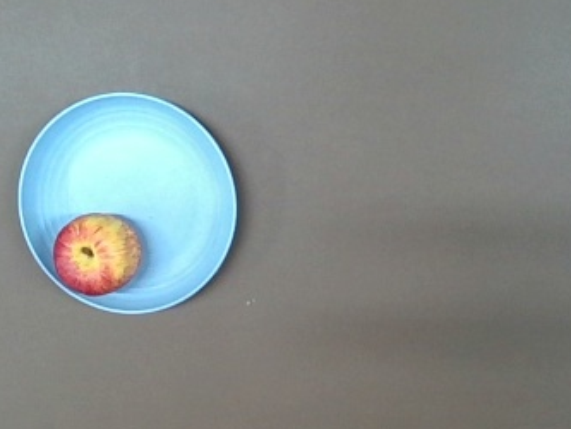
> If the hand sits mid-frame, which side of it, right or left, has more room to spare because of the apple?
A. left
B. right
B
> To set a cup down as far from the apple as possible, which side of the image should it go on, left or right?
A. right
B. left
A
